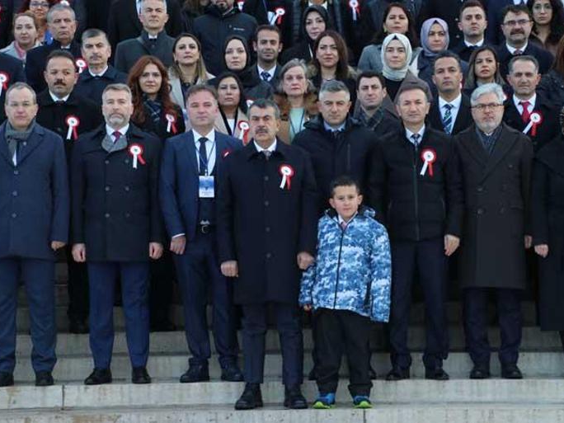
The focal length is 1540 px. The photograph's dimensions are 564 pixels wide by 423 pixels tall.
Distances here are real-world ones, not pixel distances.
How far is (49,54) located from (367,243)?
368 centimetres

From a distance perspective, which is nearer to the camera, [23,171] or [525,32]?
[23,171]

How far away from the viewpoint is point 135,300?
11248mm

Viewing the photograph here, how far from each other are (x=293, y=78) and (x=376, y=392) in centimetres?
262

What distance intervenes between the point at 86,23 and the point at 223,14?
1.54 meters

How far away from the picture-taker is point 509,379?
11.2m

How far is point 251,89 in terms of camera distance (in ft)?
42.5

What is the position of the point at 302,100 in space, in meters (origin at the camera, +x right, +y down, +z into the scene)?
(0.16, -0.88, 12.21)

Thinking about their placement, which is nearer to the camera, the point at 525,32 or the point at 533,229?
the point at 533,229

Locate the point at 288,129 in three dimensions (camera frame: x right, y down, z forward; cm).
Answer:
(5, -64, 1203)

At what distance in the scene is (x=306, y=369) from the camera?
11.5 metres

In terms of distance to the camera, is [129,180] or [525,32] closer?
[129,180]

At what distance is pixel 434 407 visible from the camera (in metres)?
10.9

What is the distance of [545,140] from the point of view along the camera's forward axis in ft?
39.6

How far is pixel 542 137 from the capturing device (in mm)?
12067

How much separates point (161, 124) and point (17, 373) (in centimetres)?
225

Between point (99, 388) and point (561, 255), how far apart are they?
139 inches

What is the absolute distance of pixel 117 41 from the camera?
48.4 ft

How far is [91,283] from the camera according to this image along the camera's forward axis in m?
11.3

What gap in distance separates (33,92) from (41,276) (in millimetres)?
1366

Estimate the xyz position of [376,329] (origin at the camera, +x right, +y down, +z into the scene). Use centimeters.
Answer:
(72, 90, 1176)
